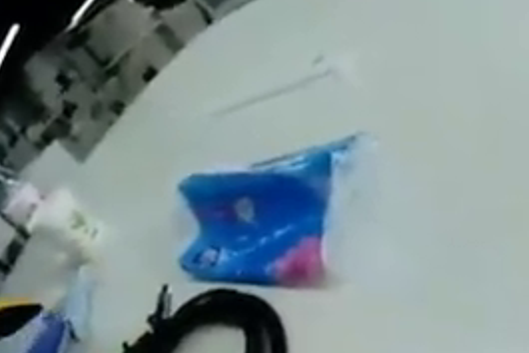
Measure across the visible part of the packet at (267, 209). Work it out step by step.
True span ≈ 7.8 cm
Edge pixels: (267, 162), (267, 286)
Span in the image = 286 - 162 = 124 px
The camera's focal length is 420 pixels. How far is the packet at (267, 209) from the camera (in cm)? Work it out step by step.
Depth = focal length * true span / span in the image = 420 * 7.8 / 124 = 26.4 cm
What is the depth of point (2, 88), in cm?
383.5
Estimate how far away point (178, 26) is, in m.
3.38
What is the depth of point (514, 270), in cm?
16.6
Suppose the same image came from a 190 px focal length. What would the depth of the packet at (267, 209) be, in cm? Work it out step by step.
Depth = focal length * true span / span in the image = 190 * 7.8 / 124 = 12.0 cm
